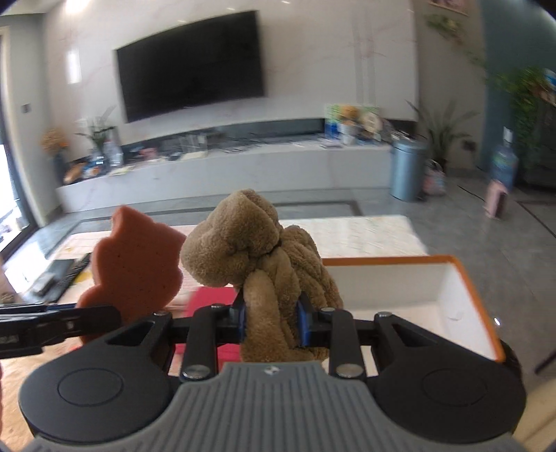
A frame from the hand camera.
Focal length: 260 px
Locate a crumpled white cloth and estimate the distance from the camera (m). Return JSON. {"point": null, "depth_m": null}
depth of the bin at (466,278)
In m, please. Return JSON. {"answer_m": 0.33}
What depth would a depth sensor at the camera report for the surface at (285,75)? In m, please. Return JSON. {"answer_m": 1.62}
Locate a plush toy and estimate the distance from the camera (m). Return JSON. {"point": [257, 250], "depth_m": 0.14}
